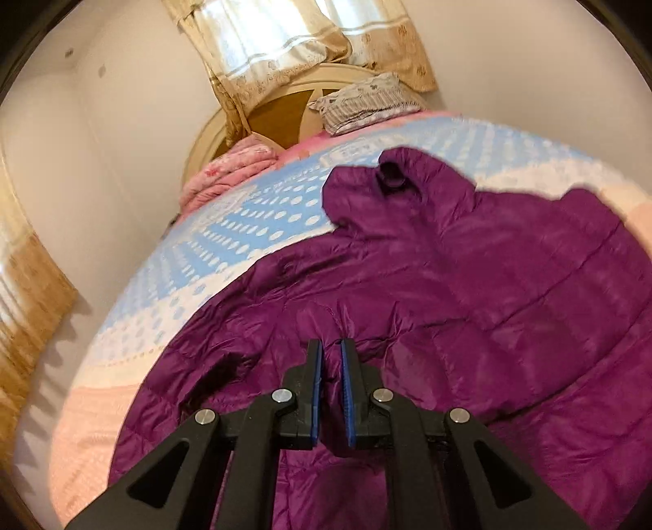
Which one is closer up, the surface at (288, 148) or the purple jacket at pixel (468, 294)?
The purple jacket at pixel (468, 294).
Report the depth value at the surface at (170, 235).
103.8 cm.
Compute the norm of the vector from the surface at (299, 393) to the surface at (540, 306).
19.2 cm.
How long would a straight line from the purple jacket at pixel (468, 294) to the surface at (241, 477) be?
20.6 cm.
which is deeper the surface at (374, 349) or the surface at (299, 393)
The surface at (374, 349).
